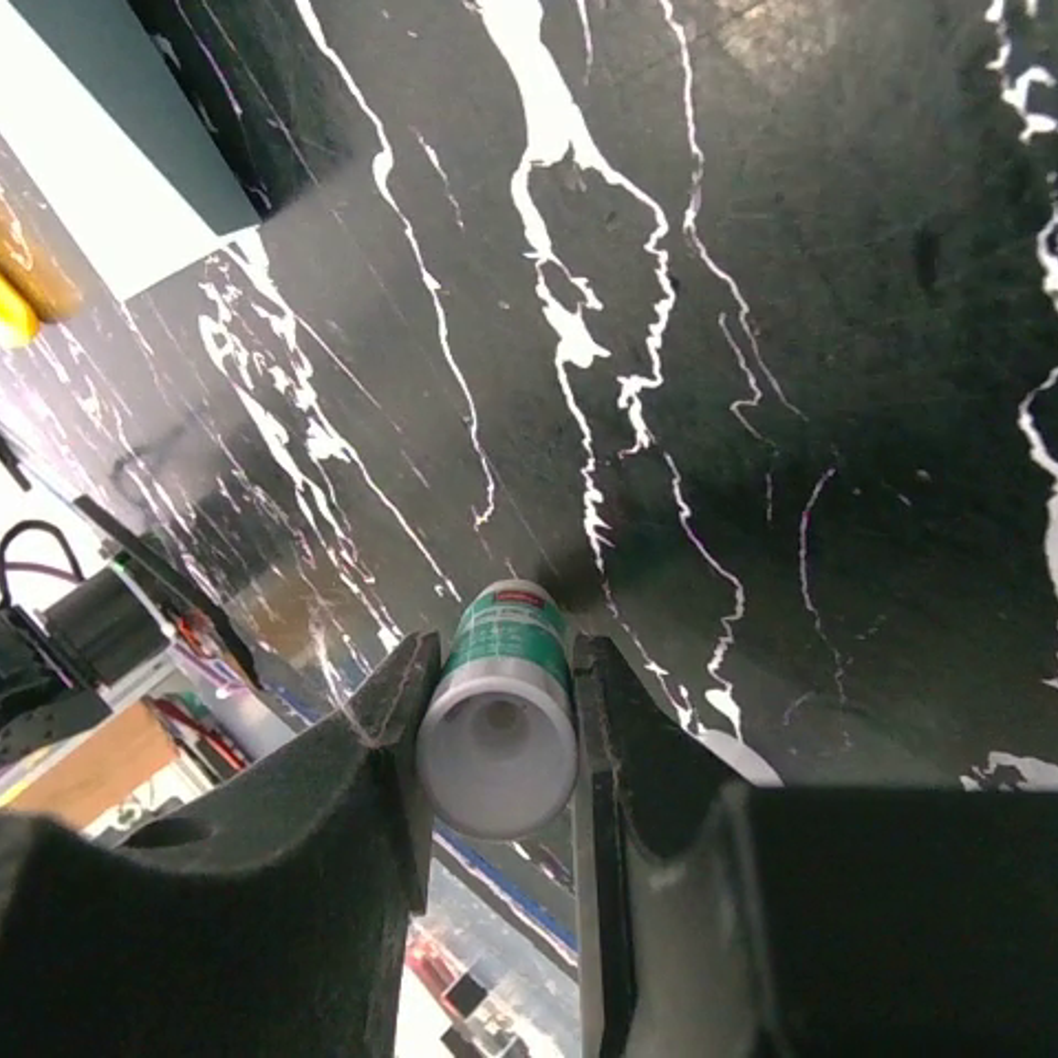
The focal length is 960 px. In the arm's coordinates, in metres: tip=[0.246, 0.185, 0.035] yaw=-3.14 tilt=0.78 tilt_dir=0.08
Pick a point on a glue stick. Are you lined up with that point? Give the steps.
Glue stick: at (503, 750)
Going straight down, the gripper lands at: (606, 564)
Gap right in the image ≈ 0.018 m (measured in the arm's xy plane; from this camera angle, the point appears left of the landing spot)
Gap up in the image ≈ 0.020 m (measured in the arm's xy plane; from this camera angle, the point appears below the landing spot)
Image right, in the arm's axes = (cos(yaw), sin(yaw)) = (cos(-3.14), sin(-3.14)) = (-1.000, -0.002)
Image up, in the arm's axes = (-sin(yaw), cos(yaw)) = (0.002, -1.000)
Move = gap right × image right + gap up × image up = 0.018 × (-1.000, -0.002) + 0.020 × (0.002, -1.000) = (-0.018, -0.020) m
Goal = tip + move = (0.246, 0.185) + (-0.018, -0.020) = (0.228, 0.165) m
Distance to move = √((-0.018)² + (-0.020)²) = 0.027 m
Lined up (within 0.02 m)? 0.027 ≥ 0.02, so no
